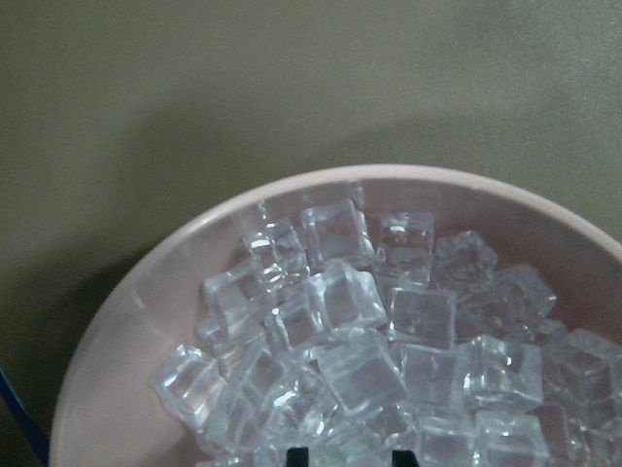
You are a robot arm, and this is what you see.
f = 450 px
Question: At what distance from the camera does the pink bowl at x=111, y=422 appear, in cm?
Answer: I'd estimate 16.0 cm.

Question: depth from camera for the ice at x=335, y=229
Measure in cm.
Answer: Estimated at 16.4 cm.

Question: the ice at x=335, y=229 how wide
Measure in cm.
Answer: Maybe 2.3 cm.

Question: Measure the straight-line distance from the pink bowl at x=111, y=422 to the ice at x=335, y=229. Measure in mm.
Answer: They're about 106 mm apart.

